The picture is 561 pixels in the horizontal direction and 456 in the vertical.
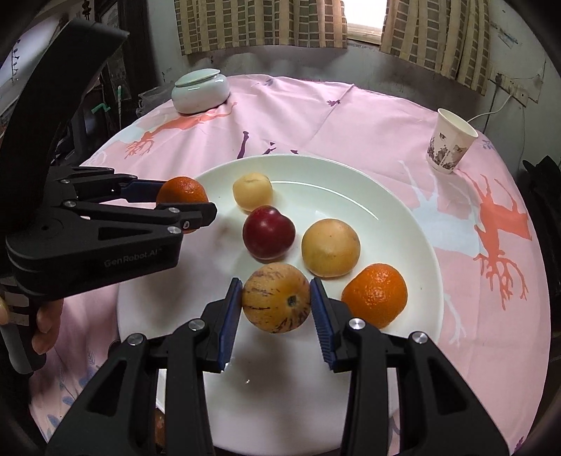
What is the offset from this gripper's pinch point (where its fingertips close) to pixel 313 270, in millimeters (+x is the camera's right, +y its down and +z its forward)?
(25, -6, 26)

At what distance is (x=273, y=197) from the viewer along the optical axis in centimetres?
21.3

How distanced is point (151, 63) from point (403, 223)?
5.797ft

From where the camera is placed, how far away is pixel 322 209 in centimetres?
20.4

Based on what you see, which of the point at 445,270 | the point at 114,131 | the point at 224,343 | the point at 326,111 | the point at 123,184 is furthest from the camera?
the point at 114,131

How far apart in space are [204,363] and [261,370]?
0.274 ft

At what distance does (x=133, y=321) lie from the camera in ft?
0.413

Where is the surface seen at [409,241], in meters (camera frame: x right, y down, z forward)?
(0.111, 0.010, 0.159)

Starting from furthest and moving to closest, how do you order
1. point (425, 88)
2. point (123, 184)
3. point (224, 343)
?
point (425, 88), point (123, 184), point (224, 343)

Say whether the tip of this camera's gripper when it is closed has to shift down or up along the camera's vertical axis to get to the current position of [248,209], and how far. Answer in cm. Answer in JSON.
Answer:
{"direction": "up", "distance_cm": 5.4}

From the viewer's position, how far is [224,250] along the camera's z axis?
185 millimetres

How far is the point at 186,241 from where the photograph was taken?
0.191 meters

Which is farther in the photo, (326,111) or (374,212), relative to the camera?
(326,111)

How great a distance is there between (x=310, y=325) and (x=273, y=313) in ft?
0.183

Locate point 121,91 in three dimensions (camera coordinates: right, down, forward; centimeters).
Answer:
(-116.2, -102.4, 102.8)

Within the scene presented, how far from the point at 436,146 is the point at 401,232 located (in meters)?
0.188

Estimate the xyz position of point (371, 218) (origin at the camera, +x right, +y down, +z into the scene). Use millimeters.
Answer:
(86, -10, 187)

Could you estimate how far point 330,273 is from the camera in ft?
0.491

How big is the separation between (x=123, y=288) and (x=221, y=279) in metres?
0.084

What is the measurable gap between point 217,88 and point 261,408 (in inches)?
20.36

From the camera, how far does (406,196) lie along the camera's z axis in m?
0.219

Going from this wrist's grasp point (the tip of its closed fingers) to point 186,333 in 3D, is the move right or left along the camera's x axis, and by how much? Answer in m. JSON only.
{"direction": "left", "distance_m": 0.035}

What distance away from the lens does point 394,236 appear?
16.9 centimetres

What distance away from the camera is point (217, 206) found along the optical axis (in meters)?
0.211

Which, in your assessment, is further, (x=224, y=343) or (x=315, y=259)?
(x=315, y=259)

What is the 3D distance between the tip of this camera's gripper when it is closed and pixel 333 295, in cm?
5.1
